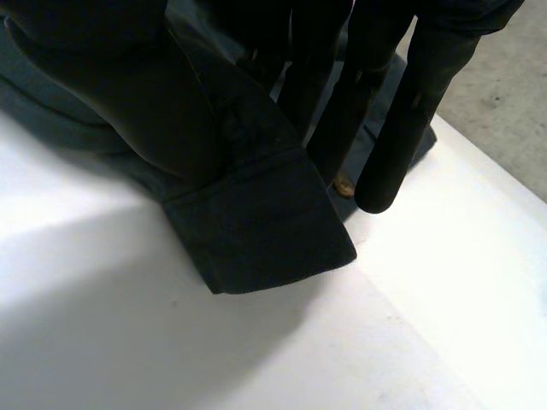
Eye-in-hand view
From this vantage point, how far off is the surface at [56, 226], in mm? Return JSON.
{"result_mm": 122}

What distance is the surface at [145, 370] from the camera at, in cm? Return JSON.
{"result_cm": 10.7}

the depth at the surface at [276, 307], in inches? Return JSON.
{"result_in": 5.6}

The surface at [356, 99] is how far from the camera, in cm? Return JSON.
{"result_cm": 12.6}

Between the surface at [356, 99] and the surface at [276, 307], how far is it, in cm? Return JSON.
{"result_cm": 9.0}

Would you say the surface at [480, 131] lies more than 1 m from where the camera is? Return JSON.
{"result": false}

